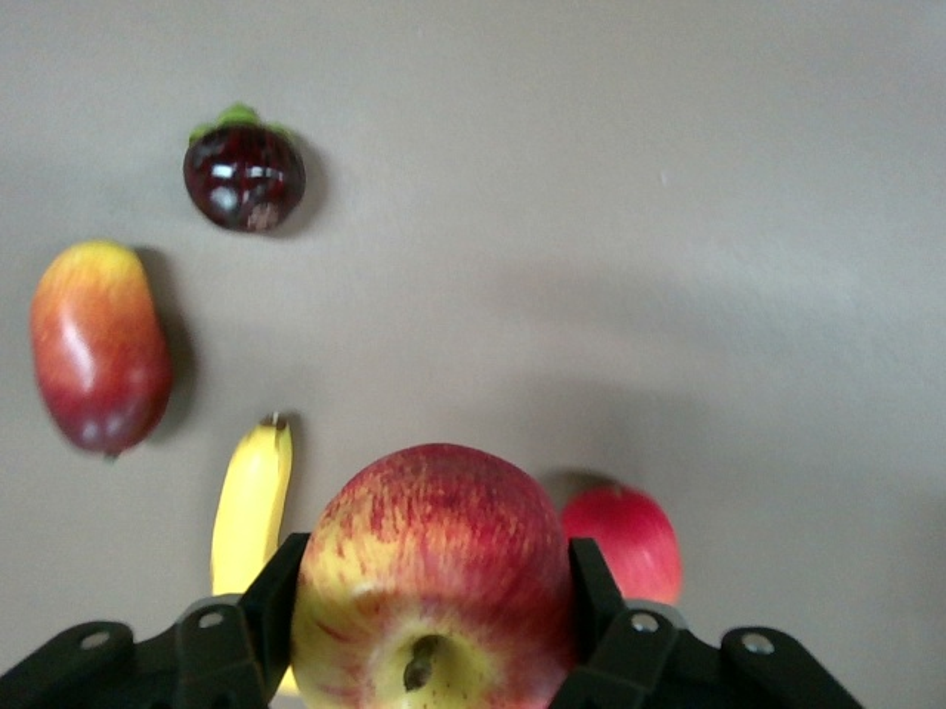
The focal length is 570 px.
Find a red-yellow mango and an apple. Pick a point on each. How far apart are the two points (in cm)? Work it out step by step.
Red-yellow mango: at (96, 347), depth ≈ 30.0 cm
Apple: at (438, 569), depth ≈ 12.0 cm
Difference in the image plane ≈ 19.9 cm
Depth difference = 30.0 - 12.0 = 18.0 cm
Distance = √(difference in the image plane² + depth difference²) = √(19.9² + 18.0²) = 26.8 cm
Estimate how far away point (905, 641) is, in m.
0.40
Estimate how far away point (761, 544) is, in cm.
38.4
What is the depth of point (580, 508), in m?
0.34
